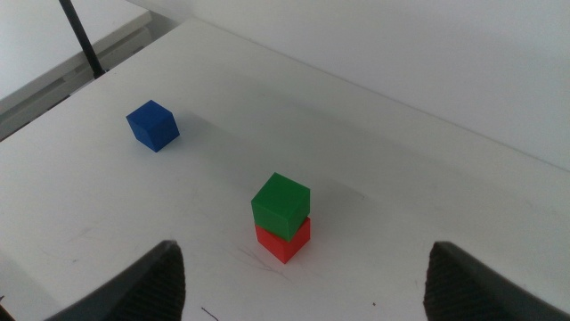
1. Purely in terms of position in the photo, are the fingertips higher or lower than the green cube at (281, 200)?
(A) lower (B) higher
A
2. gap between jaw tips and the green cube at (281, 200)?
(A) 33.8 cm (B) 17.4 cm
A
